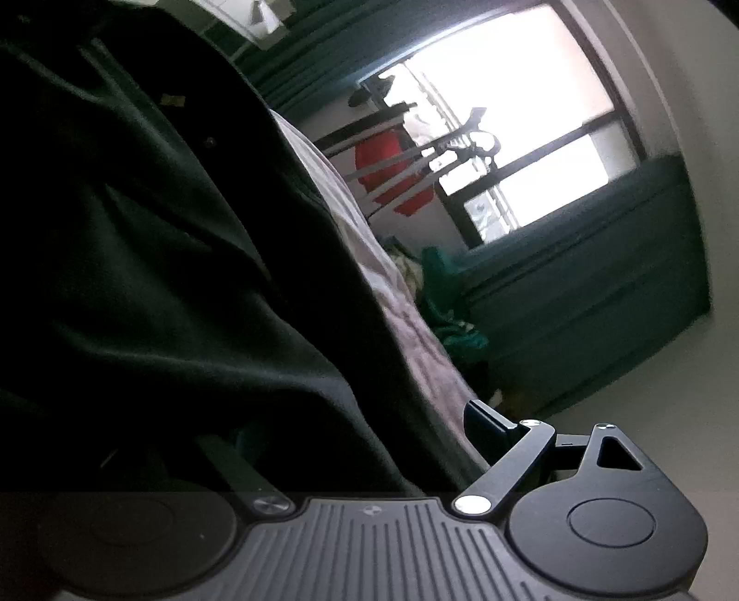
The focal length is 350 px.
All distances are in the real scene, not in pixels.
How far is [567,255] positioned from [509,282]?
37.9cm

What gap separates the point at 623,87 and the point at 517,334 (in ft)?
5.727

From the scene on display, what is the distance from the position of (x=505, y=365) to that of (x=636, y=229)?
3.824 feet

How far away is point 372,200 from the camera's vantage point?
1310 mm

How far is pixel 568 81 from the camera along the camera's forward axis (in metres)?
1.516

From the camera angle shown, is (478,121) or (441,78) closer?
(478,121)

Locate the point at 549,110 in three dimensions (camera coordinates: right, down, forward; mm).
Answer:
(1041, -1280, 1616)

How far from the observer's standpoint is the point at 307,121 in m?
1.559

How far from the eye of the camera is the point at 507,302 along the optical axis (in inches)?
71.70

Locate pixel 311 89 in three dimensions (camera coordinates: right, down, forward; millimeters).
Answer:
(-323, -1157, 1424)

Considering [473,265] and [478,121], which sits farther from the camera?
[473,265]

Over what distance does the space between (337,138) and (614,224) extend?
5.282ft

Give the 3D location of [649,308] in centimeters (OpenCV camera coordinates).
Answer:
(174.7, -9.9, 171.9)

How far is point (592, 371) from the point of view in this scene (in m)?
1.930

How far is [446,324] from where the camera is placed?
5.140 feet

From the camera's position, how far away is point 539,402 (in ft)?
6.670

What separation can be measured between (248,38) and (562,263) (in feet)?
6.439

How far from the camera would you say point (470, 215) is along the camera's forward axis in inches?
74.83

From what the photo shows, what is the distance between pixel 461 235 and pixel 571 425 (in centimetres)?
139.7

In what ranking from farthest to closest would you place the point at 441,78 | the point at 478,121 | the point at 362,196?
the point at 441,78 > the point at 362,196 > the point at 478,121

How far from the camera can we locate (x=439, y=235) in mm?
1816

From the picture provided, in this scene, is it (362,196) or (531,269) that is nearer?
(362,196)

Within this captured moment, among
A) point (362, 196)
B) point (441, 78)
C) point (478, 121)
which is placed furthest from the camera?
point (441, 78)
